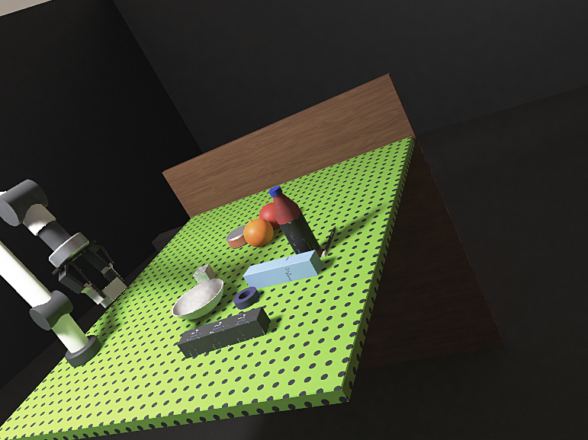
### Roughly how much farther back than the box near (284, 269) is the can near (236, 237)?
Around 0.35 metres

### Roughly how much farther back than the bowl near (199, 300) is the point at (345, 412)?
Around 0.76 metres

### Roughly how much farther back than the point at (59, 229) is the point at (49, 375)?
Around 0.30 metres

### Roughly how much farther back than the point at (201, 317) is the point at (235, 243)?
Around 0.29 metres

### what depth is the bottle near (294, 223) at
Around 1.22 metres

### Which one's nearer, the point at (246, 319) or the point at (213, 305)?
The point at (246, 319)

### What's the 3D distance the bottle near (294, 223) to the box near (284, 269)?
Around 0.11 metres

